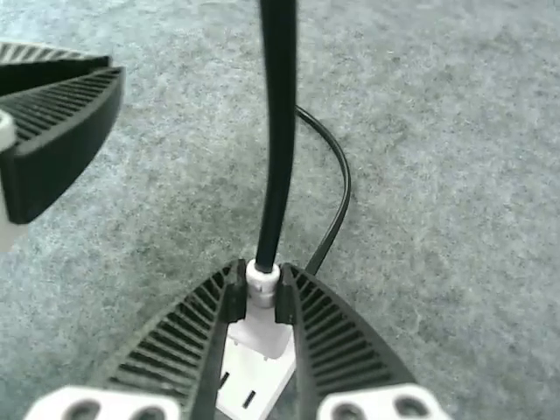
Find which of the surface at (121, 52) and the flat white socket at (249, 395) lies farther from the camera.

surface at (121, 52)

depth from camera for the surface at (284, 245)
(in millimeters)

206

Camera-to-surface at (182, 360) range (millimeters)?

88

